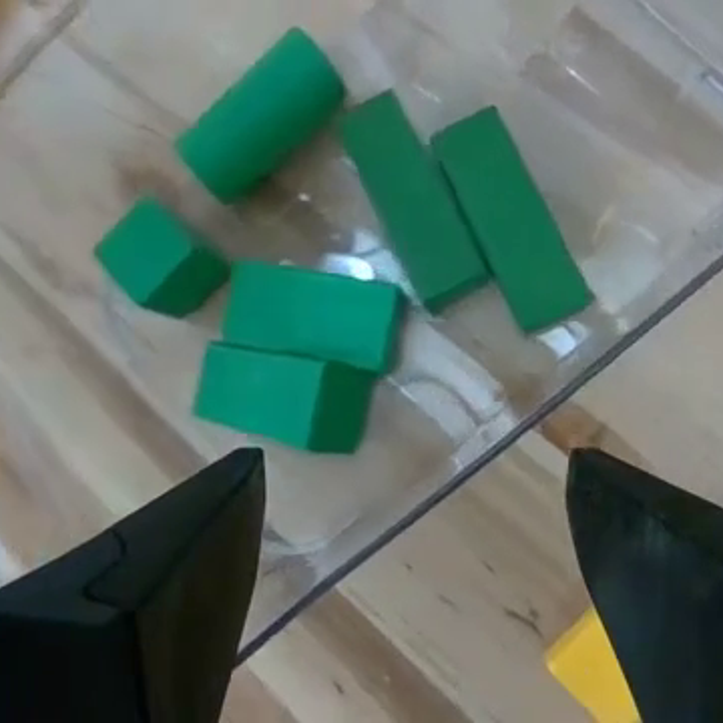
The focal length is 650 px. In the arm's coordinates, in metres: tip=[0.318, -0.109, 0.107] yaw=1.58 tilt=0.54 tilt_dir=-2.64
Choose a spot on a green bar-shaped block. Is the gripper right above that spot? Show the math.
Green bar-shaped block: pixel (406, 187)
Where the gripper would land: (490, 464)
Error right in the image ≈ -0.024 m
Error up in the image ≈ 0.094 m
Image right, in the arm's axes = (cos(yaw), sin(yaw)) = (cos(1.58), sin(1.58)) = (-0.009, 1.000)
Image up, in the arm's axes = (-sin(yaw), cos(yaw)) = (-1.000, -0.009)
Move = error right · image right + error up · image up = -0.024 · (-0.009, 1.000) + 0.094 · (-1.000, -0.009) = (-0.094, -0.025) m
New position = tip + move = (0.318, -0.109) + (-0.094, -0.025) = (0.224, -0.134) m
Distance to move = √((-0.094)² + (-0.025)²) = 0.097 m
Lined up (within 0.02 m)? 0.097 ≥ 0.02, so no
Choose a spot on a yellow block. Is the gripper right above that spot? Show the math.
Yellow block: pixel (585, 669)
Where the gripper would land: (490, 464)
Error right in the image ≈ 0.028 m
Error up in the image ≈ -0.061 m
Image right, in the arm's axes = (cos(yaw), sin(yaw)) = (cos(1.58), sin(1.58)) = (-0.009, 1.000)
Image up, in the arm's axes = (-sin(yaw), cos(yaw)) = (-1.000, -0.009)
Move = error right · image right + error up · image up = 0.028 · (-0.009, 1.000) + (-0.061) · (-1.000, -0.009) = (0.061, 0.029) m
New position = tip + move = (0.318, -0.109) + (0.061, 0.029) = (0.379, -0.080) m
Distance to move = √(0.061² + 0.029²) = 0.068 m
Lined up (within 0.02 m)? 0.068 ≥ 0.02, so no
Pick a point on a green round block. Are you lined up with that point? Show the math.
Green round block: pixel (276, 107)
Where the gripper would land: (490, 464)
Error right in the image ≈ -0.067 m
Error up in the image ≈ 0.124 m
Image right, in the arm's axes = (cos(yaw), sin(yaw)) = (cos(1.58), sin(1.58)) = (-0.009, 1.000)
Image up, in the arm's axes = (-sin(yaw), cos(yaw)) = (-1.000, -0.009)
Move = error right · image right + error up · image up = -0.067 · (-0.009, 1.000) + 0.124 · (-1.000, -0.009) = (-0.123, -0.068) m
New position = tip + move = (0.318, -0.109) + (-0.123, -0.068) = (0.195, -0.177) m
Distance to move = √((-0.123)² + (-0.068)²) = 0.141 m
Lined up (within 0.02 m)? 0.141 ≥ 0.02, so no
